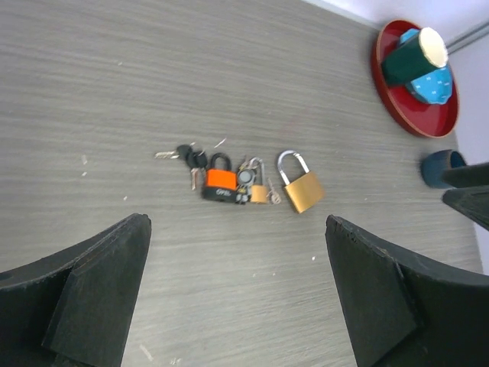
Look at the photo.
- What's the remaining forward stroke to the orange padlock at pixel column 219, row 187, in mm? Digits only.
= 182
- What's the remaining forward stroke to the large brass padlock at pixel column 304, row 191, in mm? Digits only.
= 223
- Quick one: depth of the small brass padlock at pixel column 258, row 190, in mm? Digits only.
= 457
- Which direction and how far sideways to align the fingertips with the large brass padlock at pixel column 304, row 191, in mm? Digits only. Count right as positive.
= 102
